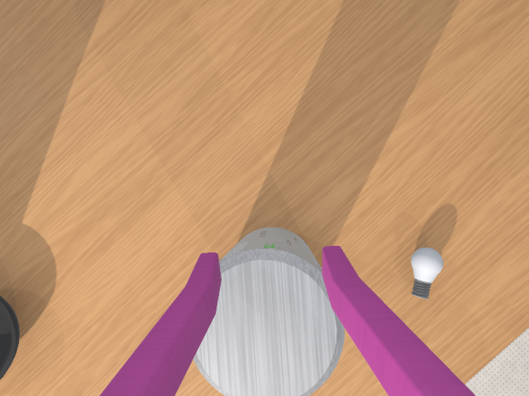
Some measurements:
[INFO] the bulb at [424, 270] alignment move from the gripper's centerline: 11.1 centimetres to the right / 6.6 centimetres down.
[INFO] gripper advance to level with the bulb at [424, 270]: 8.6 centimetres.
